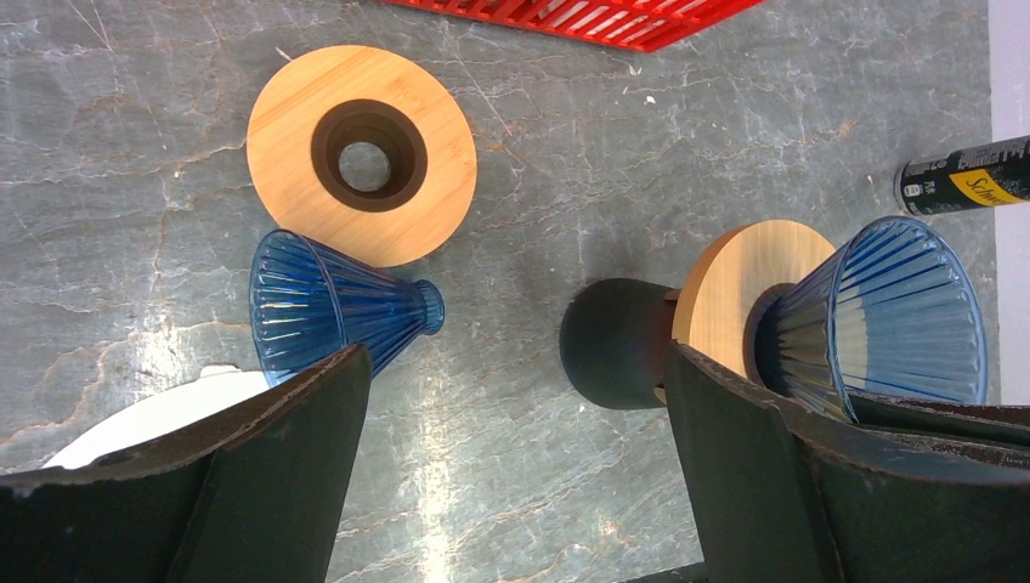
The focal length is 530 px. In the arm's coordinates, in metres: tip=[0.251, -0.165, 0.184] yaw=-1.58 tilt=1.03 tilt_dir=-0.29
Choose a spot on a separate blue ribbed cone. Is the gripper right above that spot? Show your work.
Separate blue ribbed cone: at (362, 300)
Going straight down, the gripper lands at: (406, 350)
Error right in the picture ≈ -0.027 m
Error up in the picture ≈ 0.023 m
Picture right, in the arm's axes = (cos(yaw), sin(yaw)) = (cos(-1.58), sin(-1.58)) = (-0.009, -1.000)
Picture up, in the arm's axes = (-sin(yaw), cos(yaw)) = (1.000, -0.009)
Move = error right × picture right + error up × picture up = -0.027 × (-0.009, -1.000) + 0.023 × (1.000, -0.009) = (0.023, 0.027) m
Goal = tip + move = (0.251, -0.165) + (0.023, 0.027) = (0.274, -0.138) m
Distance to move = √(0.023² + 0.027²) = 0.035 m
Lined up (within 0.02 m)? 0.035 ≥ 0.02, so no
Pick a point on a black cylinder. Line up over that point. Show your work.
Black cylinder: at (616, 322)
Going straight down, the gripper lands at: (406, 350)
Error right in the picture ≈ 0.119 m
Error up in the picture ≈ 0.015 m
Picture right, in the arm's axes = (cos(yaw), sin(yaw)) = (cos(-1.58), sin(-1.58)) = (-0.009, -1.000)
Picture up, in the arm's axes = (-sin(yaw), cos(yaw)) = (1.000, -0.009)
Move = error right × picture right + error up × picture up = 0.119 × (-0.009, -1.000) + 0.015 × (1.000, -0.009) = (0.014, -0.119) m
Goal = tip + move = (0.251, -0.165) + (0.014, -0.119) = (0.265, -0.284) m
Distance to move = √(0.014² + (-0.119)²) = 0.120 m
Lined up already (within 0.02 m)? 0.120 ≥ 0.02, so no
